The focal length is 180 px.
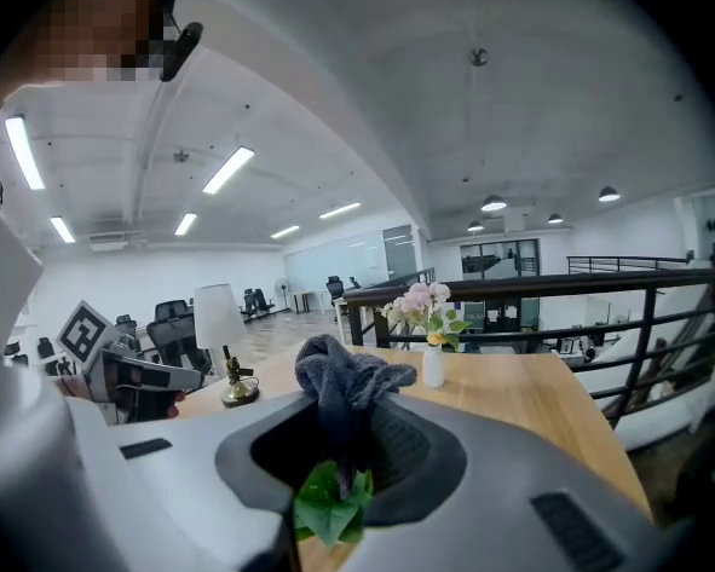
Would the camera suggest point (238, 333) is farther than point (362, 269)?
No

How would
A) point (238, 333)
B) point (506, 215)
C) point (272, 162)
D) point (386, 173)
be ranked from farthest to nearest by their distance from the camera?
point (506, 215), point (272, 162), point (386, 173), point (238, 333)

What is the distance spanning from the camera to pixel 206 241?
419.3cm

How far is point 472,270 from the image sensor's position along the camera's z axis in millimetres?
5920

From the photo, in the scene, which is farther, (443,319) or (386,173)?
(386,173)

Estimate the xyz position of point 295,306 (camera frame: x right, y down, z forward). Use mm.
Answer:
(-2040, 671, 5793)

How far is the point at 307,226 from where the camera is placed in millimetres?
5748

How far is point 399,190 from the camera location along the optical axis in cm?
226.0

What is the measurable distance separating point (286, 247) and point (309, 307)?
2.284 meters

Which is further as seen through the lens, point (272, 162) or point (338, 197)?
point (338, 197)

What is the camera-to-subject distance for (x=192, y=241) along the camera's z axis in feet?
12.660

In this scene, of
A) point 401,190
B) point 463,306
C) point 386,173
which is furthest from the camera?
point 463,306

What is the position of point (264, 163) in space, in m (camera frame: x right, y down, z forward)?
(-1.722, -2.352, 2.888)

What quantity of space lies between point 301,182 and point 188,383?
180.53 inches

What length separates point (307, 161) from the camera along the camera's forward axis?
10.402 feet

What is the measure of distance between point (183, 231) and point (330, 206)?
398.3 centimetres

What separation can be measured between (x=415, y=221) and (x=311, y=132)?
2755mm

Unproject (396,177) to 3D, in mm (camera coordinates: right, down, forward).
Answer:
(442, -1228, 1895)

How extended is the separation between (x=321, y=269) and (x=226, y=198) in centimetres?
325.3

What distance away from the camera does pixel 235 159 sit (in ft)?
5.712

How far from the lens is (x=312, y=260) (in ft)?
18.693

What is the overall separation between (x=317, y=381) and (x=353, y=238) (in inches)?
216.30

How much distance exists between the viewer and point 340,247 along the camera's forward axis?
549.6 centimetres
